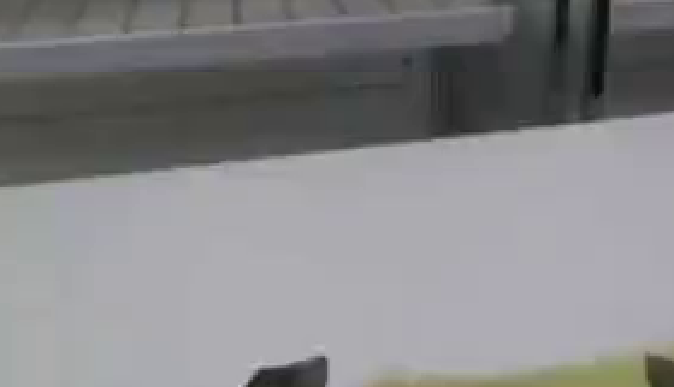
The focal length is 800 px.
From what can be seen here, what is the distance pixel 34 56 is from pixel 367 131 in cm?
57.7

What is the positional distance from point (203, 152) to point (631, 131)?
91.6 centimetres

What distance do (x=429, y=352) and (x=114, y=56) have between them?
645 millimetres

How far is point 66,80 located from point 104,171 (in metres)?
0.15

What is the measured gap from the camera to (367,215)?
14.13 inches

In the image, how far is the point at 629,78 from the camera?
4.233 ft

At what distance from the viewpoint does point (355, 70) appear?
1.23 metres

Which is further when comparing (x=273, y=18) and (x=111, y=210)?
(x=273, y=18)

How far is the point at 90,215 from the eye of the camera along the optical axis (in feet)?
1.23

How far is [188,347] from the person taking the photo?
287 millimetres

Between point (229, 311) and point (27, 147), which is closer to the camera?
point (229, 311)

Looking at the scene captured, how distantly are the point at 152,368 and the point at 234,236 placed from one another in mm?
84

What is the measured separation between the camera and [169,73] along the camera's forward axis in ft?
3.92

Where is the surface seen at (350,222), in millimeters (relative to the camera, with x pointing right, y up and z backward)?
(7, -13, -356)

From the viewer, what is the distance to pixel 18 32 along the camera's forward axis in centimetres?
86.5

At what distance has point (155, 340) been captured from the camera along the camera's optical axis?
29.3 centimetres

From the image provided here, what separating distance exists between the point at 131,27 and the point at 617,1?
0.54 m

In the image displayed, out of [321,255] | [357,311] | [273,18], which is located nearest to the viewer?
[357,311]

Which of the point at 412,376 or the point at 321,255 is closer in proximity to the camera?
the point at 412,376

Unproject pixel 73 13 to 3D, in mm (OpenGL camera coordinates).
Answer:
(-286, 199, -916)

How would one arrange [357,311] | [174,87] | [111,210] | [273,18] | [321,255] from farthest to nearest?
1. [174,87]
2. [273,18]
3. [111,210]
4. [321,255]
5. [357,311]

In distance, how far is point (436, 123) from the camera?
50.03 inches

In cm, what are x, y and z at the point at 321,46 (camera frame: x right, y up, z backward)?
(-1.4, 15.7, -85.8)
